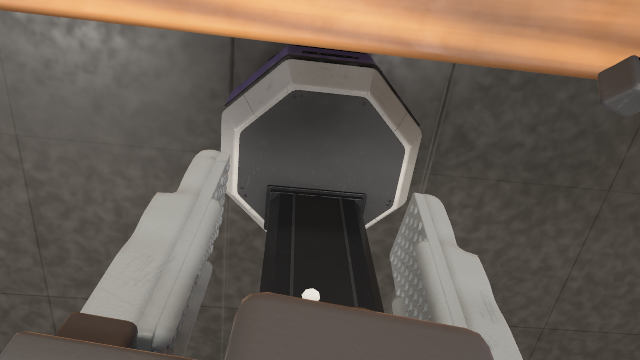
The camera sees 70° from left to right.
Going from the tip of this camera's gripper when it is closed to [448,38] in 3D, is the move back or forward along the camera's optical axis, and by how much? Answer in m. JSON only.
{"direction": "forward", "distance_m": 0.300}

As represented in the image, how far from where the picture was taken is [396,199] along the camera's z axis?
116.3cm

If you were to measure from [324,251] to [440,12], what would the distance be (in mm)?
586

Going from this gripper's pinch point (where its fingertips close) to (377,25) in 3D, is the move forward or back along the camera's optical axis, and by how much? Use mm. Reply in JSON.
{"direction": "forward", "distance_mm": 292}

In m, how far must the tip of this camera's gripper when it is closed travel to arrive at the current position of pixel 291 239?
0.81

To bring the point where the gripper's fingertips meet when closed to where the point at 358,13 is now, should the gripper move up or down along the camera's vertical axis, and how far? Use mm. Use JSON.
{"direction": "up", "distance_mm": 170}

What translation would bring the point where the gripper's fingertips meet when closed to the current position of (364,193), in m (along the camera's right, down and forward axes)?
(0.113, 0.024, 0.991)

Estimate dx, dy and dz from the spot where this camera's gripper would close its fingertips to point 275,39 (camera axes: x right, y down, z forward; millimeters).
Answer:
(-42, -149, 297)

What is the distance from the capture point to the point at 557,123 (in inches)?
53.20

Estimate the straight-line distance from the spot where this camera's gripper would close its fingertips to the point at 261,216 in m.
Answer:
1.03

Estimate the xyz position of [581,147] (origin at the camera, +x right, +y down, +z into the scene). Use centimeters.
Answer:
(79.2, -9.8, 139.1)

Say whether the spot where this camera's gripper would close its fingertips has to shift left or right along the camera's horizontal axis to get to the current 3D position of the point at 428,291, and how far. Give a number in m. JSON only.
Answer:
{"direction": "right", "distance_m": 0.029}

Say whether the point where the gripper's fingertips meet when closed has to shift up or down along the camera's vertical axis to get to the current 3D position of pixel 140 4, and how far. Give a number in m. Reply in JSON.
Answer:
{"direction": "up", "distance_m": 0.175}

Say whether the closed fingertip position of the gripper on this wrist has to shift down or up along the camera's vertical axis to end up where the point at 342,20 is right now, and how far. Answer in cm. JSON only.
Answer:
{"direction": "up", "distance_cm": 16.4}

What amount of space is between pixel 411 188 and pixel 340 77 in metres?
0.53

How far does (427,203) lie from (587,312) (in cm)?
190.2

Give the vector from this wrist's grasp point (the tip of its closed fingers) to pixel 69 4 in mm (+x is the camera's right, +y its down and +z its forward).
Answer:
(-233, -174, 273)

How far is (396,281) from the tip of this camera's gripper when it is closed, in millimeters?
37

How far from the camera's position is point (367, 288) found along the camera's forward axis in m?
0.85

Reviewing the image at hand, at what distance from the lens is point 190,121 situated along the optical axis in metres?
1.31
